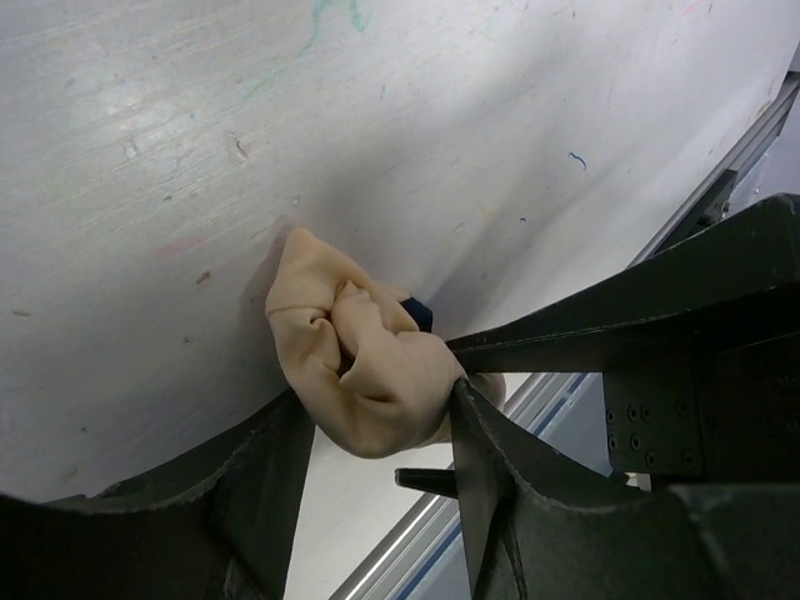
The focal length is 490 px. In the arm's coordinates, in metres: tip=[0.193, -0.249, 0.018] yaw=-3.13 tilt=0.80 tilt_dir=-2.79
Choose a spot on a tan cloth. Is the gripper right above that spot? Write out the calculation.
Tan cloth: at (373, 380)
Where the gripper would land: (381, 384)
Gap right in the picture ≈ -0.017 m
Gap up in the picture ≈ 0.023 m
Picture right, in the arm's axes = (cos(yaw), sin(yaw)) = (cos(-3.13), sin(-3.13)) = (-1.000, -0.012)
Picture up, in the arm's axes = (-sin(yaw), cos(yaw)) = (0.012, -1.000)
Move = gap right × picture right + gap up × picture up = -0.017 × (-1.000, -0.012) + 0.023 × (0.012, -1.000) = (0.017, -0.023) m
Target = tip + move = (0.193, -0.249) + (0.017, -0.023) = (0.210, -0.272) m
Distance to move = √(0.017² + (-0.023)²) = 0.029 m
Lined up (within 0.02 m)? 0.029 ≥ 0.02, so no
